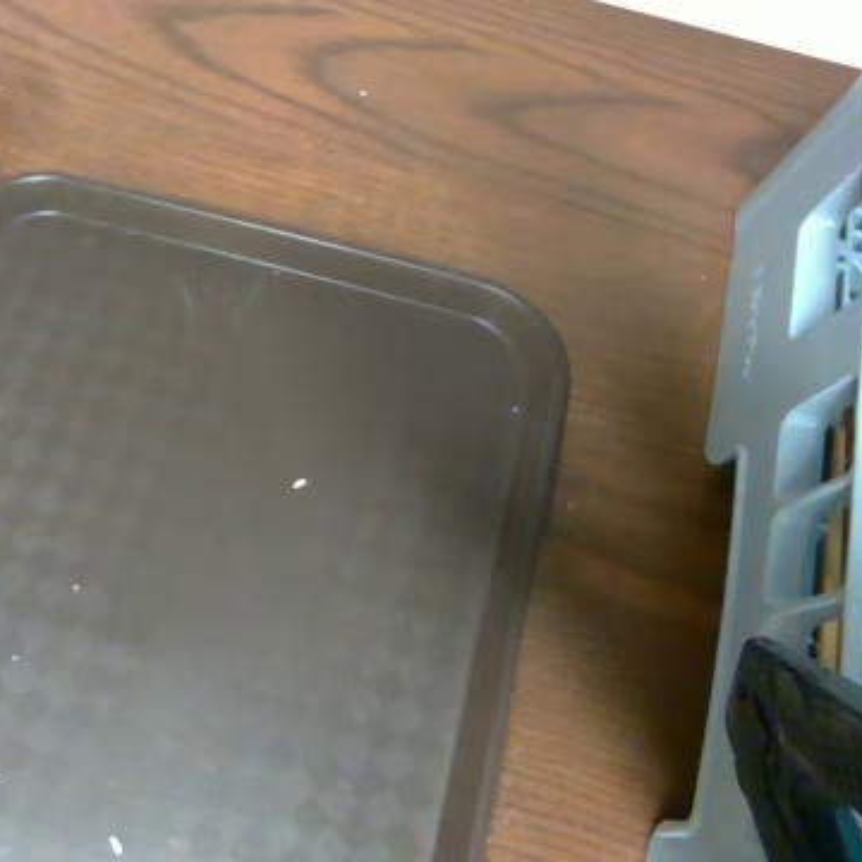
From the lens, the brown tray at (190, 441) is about 34 centimetres away.
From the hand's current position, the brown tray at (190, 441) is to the left.
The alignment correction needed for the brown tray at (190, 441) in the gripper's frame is 6 centimetres left and 8 centimetres down.
